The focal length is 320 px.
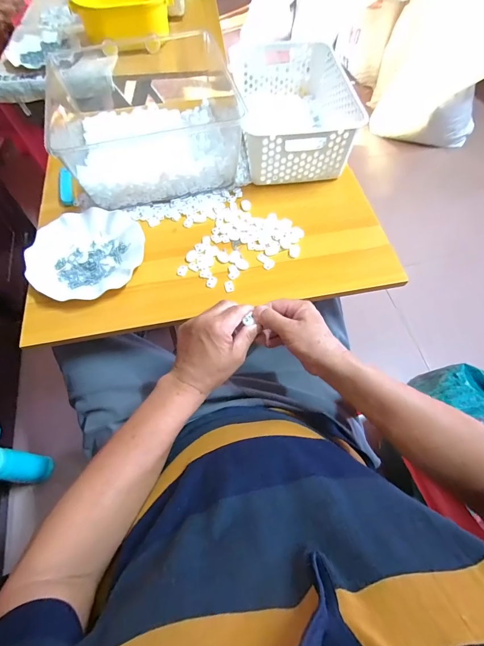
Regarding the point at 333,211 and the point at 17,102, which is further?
the point at 17,102

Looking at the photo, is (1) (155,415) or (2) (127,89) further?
(2) (127,89)

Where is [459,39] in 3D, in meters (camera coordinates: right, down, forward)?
(0.840, -1.091, 1.251)

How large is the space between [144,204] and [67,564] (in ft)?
1.735

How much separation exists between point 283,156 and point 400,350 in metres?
0.739

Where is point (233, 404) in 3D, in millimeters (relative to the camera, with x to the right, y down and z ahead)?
(-12, 113, 454)

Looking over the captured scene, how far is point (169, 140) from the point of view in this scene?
650 mm

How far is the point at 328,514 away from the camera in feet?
0.834

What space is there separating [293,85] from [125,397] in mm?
732

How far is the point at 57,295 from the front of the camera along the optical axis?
492 mm

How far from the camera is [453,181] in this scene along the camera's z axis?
151.7 cm

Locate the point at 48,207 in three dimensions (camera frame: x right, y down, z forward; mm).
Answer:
(-356, -213, 597)

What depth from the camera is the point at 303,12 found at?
170.2 centimetres

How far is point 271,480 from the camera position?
0.292 meters

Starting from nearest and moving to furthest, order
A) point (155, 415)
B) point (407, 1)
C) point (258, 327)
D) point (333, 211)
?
point (155, 415) < point (258, 327) < point (333, 211) < point (407, 1)

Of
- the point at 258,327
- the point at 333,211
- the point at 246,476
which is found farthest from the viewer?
the point at 333,211

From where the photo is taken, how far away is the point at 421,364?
99.2cm

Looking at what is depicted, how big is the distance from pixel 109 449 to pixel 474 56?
1.736 meters

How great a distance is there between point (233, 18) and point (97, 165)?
82.29 inches

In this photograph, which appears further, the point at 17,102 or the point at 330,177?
the point at 17,102

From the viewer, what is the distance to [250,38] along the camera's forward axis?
197.7 centimetres

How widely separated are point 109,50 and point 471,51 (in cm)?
130.4

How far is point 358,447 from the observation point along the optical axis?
19.04 inches
